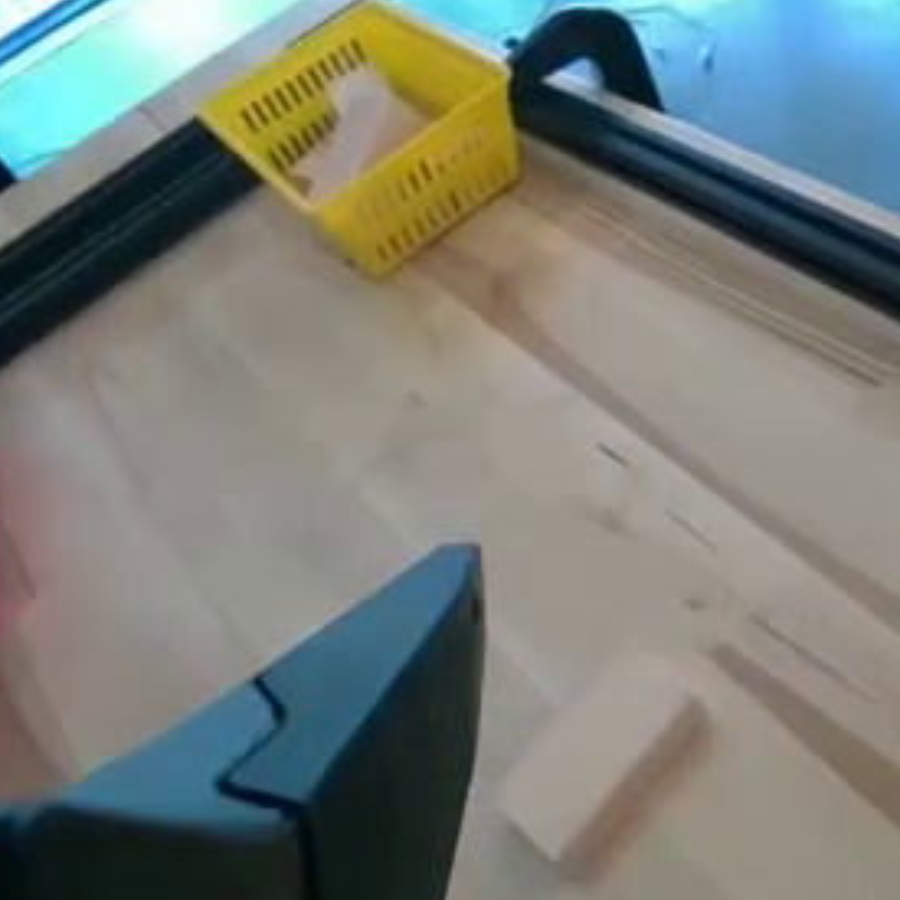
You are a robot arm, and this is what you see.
If you swept your gaze across the photo from one side edge to the other, which edge, right or left, should you start from to reach the yellow bin seen at (270,112) as early as possible? Answer: left
If a crop mistakenly cut the part of the yellow bin seen at (270,112) out of the photo, which half was removed, right or left? Answer: left
